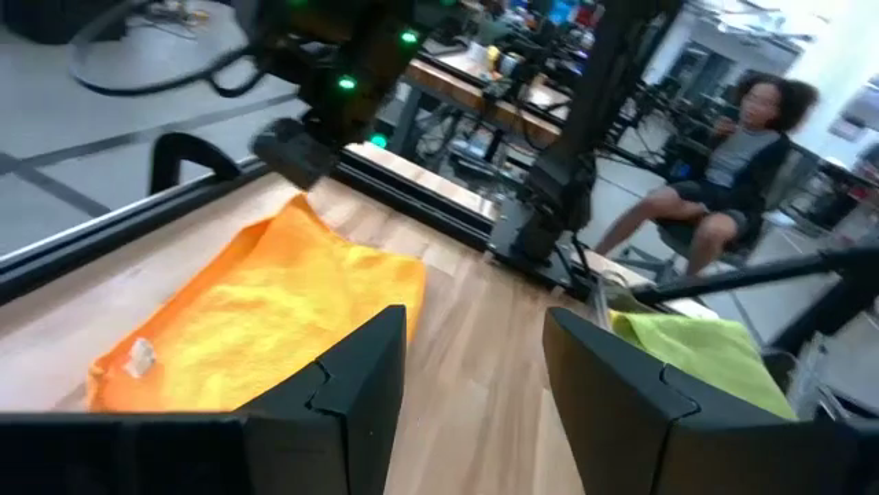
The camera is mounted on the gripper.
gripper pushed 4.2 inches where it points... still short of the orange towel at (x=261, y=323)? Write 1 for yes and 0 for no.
1
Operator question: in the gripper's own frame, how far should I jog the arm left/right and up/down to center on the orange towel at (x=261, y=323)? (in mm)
It's 166 millimetres to the left and 134 millimetres down in the gripper's frame.
